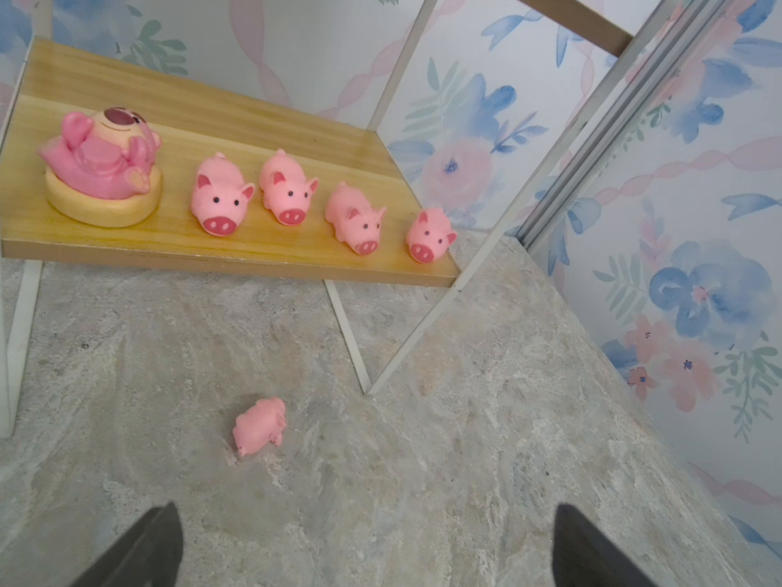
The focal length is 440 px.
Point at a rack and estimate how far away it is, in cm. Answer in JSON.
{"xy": [203, 120], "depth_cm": 33.3}
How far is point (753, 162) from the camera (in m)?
0.61
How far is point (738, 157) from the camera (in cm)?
62.5
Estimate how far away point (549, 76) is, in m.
0.67
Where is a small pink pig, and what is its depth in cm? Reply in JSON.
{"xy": [287, 188], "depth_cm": 27.8}
